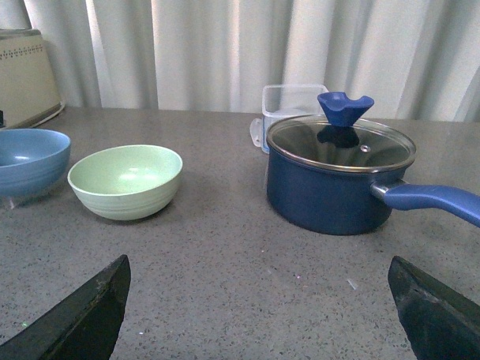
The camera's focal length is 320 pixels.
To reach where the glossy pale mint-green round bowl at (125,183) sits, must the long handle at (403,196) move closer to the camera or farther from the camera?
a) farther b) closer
a) farther
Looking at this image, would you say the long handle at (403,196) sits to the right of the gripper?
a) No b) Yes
b) Yes
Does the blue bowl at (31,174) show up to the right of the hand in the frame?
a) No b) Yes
a) No
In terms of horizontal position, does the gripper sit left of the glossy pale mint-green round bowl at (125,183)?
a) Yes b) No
b) No
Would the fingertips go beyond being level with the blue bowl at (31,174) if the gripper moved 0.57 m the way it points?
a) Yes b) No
a) Yes
